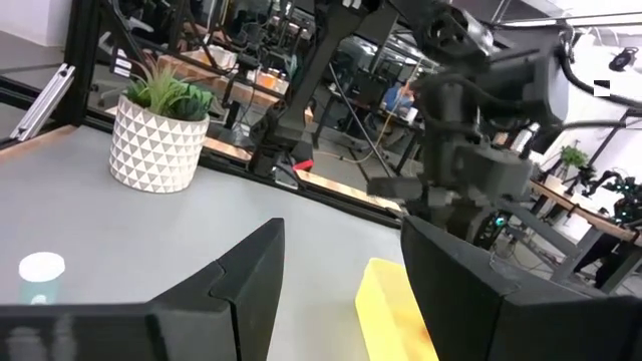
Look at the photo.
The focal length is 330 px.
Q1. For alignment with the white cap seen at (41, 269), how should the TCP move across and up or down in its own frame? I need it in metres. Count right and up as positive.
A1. [-0.222, -0.096]

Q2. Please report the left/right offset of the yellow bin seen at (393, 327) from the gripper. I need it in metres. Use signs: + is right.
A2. 0.068

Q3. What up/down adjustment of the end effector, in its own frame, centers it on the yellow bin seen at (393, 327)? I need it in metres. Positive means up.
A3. -0.211

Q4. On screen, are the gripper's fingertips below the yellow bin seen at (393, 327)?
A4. No.

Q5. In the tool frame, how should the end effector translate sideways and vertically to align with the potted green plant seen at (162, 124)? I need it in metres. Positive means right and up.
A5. [-0.230, -0.034]

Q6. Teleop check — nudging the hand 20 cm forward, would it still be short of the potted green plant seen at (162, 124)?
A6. Yes.

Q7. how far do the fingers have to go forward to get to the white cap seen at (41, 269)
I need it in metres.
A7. 0.110

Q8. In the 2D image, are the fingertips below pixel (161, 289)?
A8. No.

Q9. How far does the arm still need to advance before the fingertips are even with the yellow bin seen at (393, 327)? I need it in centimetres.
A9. 16.9

